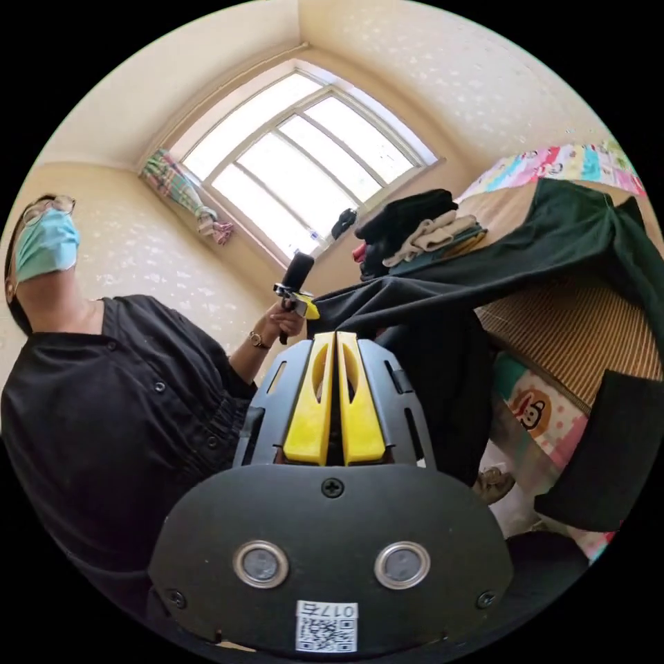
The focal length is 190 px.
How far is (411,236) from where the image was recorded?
51.6cm

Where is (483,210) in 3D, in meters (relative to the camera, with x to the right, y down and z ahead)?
(0.648, -0.539, 0.557)

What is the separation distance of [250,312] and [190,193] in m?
1.213

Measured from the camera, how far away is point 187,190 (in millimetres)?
1082

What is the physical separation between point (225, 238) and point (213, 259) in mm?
195

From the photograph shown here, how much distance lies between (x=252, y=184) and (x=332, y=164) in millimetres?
748

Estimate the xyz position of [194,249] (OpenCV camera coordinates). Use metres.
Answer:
(-1.026, -0.673, 1.168)

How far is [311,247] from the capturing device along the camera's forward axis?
5.208ft

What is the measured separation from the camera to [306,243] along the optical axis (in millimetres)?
1577

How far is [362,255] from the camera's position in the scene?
33.66 inches

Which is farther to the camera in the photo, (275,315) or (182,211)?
(182,211)

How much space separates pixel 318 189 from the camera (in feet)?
4.654

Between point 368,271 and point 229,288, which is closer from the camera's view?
point 368,271

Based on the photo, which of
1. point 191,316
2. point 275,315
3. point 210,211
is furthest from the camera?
point 210,211

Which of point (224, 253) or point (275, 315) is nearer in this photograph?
point (275, 315)

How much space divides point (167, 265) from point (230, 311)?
1.544 feet

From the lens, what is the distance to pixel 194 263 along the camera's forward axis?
1061mm

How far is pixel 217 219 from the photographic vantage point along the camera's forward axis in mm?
1266

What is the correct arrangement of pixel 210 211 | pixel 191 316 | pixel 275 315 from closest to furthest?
pixel 275 315
pixel 191 316
pixel 210 211

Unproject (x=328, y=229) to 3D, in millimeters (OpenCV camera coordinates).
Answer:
(-7, -950, 1543)

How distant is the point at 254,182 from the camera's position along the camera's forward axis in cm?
136.9

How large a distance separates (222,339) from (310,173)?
1589mm

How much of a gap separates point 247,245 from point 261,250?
13.3 cm
